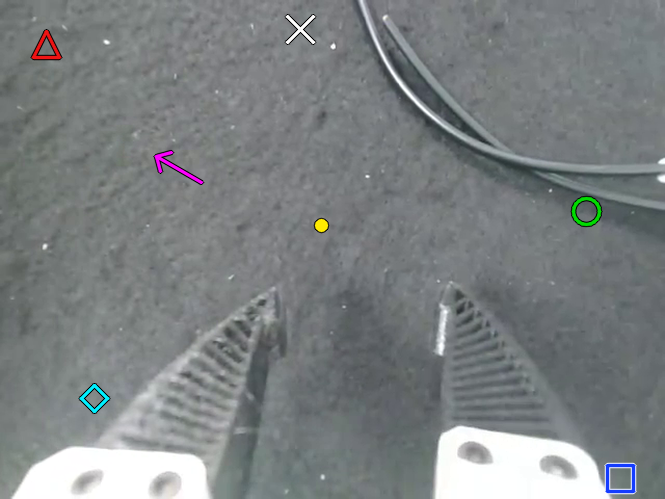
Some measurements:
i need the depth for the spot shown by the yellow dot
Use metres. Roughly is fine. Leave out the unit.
0.15
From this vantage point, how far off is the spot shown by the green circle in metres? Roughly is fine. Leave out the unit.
0.15
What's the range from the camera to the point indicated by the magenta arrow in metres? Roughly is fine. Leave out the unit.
0.15
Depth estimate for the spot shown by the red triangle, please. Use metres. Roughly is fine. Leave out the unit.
0.16
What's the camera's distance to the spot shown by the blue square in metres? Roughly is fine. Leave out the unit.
0.14
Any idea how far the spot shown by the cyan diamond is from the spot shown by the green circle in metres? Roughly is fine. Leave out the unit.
0.16
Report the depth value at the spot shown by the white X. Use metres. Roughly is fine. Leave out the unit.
0.16
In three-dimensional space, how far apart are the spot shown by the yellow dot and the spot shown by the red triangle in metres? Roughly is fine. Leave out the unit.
0.11
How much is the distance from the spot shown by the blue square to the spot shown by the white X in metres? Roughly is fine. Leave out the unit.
0.17
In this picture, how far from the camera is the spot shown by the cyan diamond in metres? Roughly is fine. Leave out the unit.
0.14
